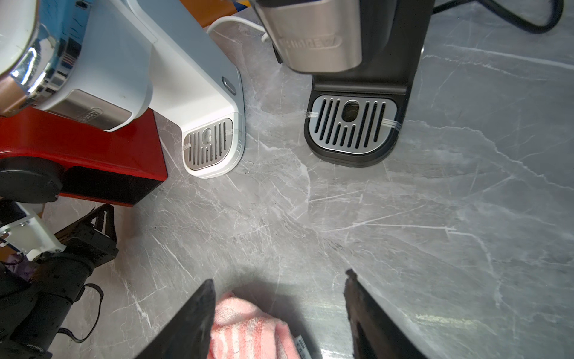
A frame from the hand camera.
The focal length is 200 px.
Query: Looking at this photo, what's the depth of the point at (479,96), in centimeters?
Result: 22.7 centimeters
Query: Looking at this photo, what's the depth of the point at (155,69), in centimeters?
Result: 24.9 centimeters
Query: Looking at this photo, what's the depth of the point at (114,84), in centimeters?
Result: 17.9 centimeters
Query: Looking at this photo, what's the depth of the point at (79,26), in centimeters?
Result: 15.3 centimeters
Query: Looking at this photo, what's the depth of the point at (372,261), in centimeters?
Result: 23.0 centimeters
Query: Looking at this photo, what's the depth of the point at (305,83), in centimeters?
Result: 32.0 centimeters
